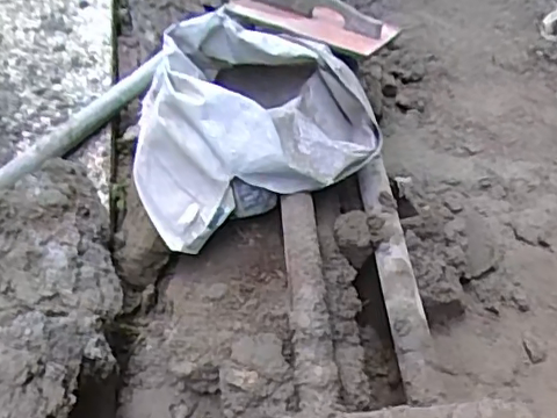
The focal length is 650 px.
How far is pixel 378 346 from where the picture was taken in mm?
1027

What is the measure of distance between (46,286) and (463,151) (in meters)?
0.920

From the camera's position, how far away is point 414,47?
1.584 meters

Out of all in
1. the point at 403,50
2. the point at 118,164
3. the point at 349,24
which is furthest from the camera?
the point at 403,50

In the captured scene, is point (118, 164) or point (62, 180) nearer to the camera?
point (62, 180)

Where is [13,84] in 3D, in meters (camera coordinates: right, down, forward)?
(-0.620, -0.292, 1.514)

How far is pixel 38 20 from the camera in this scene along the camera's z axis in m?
1.725

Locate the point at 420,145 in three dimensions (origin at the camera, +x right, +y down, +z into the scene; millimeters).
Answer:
(313, -139, 1425)

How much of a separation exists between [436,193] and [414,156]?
263mm

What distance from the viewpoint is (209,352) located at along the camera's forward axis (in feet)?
3.157

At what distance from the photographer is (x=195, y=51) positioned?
1060 millimetres

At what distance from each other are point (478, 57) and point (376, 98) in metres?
0.340

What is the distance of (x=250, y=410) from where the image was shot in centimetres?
86.7

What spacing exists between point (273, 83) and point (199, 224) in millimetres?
301

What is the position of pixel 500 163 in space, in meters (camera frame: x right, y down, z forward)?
(0.471, -0.097, 1.372)

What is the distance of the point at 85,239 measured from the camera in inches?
39.82

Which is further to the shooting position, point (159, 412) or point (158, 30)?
point (158, 30)

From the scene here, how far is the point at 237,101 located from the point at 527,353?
0.609 metres

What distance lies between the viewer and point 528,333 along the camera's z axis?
41.92 inches

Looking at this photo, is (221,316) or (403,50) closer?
(221,316)

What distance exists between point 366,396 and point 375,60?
2.956 ft

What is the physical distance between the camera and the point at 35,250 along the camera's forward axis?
0.964 m

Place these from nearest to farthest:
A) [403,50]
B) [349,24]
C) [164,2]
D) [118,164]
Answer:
[349,24] < [118,164] < [403,50] < [164,2]
